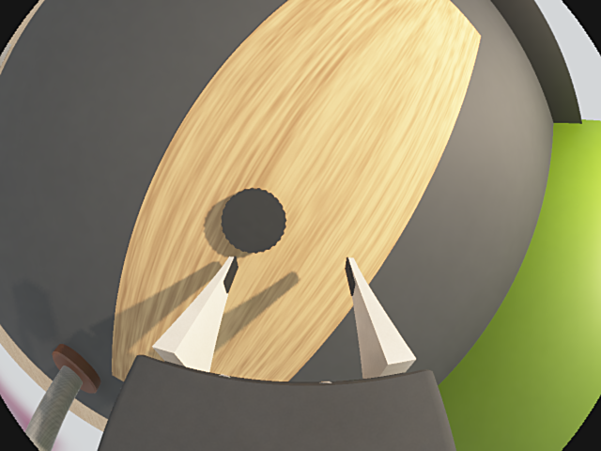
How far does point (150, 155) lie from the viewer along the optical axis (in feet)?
0.418

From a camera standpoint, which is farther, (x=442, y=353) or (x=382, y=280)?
(x=442, y=353)

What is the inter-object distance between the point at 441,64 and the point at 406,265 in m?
0.226

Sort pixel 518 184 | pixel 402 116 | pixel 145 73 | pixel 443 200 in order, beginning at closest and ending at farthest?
1. pixel 145 73
2. pixel 402 116
3. pixel 443 200
4. pixel 518 184

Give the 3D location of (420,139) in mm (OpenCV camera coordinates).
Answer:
(110, -79, 165)

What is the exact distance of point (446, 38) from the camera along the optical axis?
0.143 meters

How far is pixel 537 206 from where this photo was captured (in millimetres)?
264

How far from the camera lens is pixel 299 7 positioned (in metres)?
0.116

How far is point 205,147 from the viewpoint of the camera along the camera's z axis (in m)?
0.134

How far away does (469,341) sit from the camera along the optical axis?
29.2cm

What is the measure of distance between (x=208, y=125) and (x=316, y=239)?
0.118m

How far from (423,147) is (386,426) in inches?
8.02

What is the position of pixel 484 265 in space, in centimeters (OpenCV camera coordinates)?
(27.7, 6.0, 23.7)

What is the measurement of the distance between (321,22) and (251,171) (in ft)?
0.479

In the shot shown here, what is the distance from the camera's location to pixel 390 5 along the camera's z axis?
12.5cm

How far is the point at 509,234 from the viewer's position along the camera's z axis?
0.242 meters

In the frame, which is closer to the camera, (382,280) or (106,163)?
(106,163)
